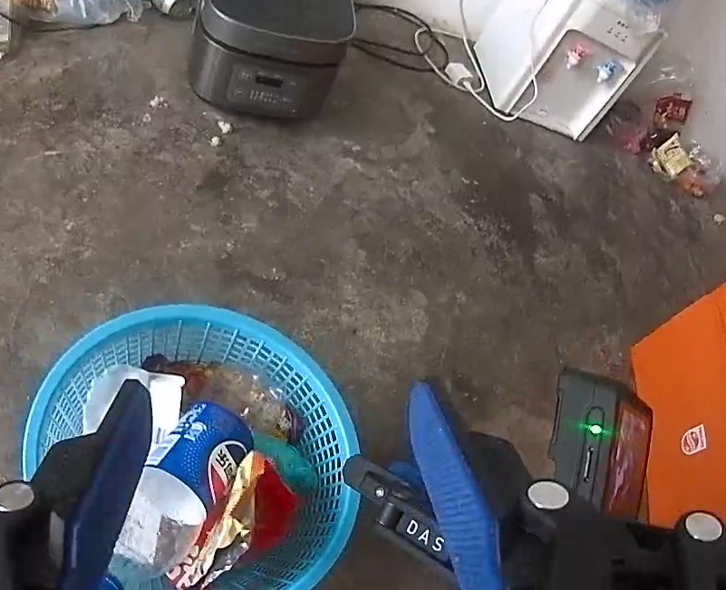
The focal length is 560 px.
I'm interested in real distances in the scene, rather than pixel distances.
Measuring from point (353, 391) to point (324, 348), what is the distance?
6.6cm

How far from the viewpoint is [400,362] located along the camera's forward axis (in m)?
0.75

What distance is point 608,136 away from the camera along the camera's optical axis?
134.6cm

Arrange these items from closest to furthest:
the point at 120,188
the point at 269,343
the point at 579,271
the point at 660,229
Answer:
1. the point at 269,343
2. the point at 120,188
3. the point at 579,271
4. the point at 660,229

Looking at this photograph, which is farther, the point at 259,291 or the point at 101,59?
the point at 101,59

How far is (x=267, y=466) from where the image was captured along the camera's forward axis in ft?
1.33

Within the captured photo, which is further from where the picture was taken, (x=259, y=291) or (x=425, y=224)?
(x=425, y=224)

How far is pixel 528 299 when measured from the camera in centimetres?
90.9

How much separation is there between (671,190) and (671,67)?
13.21 inches

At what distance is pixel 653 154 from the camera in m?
1.39

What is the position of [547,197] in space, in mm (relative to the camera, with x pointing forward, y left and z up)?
(1081, -381, 192)

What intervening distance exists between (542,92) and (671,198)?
1.708 feet

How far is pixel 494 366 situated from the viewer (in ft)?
2.66

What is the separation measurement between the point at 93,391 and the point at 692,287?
1262 millimetres

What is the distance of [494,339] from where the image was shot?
0.84m

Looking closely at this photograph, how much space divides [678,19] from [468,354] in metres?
1.08

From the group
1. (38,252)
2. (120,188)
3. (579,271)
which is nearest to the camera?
(38,252)

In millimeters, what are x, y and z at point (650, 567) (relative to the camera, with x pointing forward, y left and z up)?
(76, -49, -45)

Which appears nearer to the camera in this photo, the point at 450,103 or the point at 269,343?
the point at 269,343

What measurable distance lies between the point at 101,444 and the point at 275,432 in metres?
0.40

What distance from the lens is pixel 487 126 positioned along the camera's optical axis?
44.07 inches

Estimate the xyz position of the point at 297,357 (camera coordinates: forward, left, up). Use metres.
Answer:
(0.450, 0.052, -0.051)

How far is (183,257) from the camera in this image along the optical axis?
0.70m
